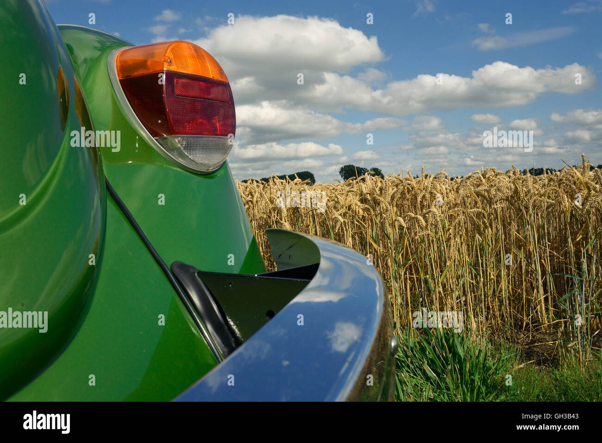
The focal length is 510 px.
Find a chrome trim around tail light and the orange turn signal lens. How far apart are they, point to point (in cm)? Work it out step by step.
Chrome trim around tail light: pixel (165, 140), depth ≈ 73.7 cm
Orange turn signal lens: pixel (168, 61), depth ≈ 72.2 cm
Offset in the image plane ≈ 11.0 cm
Depth offset = 73.7 - 72.2 = 1.5 cm
Distance = √(offset in the image plane² + depth offset²) = √(11.0² + 1.5²) = 11.1 cm
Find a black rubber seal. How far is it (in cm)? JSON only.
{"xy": [166, 271], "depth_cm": 66.3}
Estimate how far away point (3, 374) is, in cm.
48.7
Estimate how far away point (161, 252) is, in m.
0.679
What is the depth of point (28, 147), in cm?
50.7
